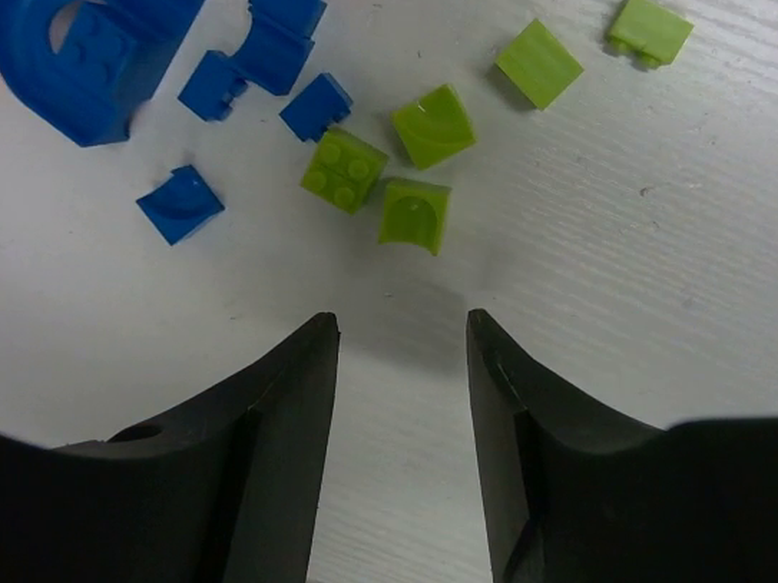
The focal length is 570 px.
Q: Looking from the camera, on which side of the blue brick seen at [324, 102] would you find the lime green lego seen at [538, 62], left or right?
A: right
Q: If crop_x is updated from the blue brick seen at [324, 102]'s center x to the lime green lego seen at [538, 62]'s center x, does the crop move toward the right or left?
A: right
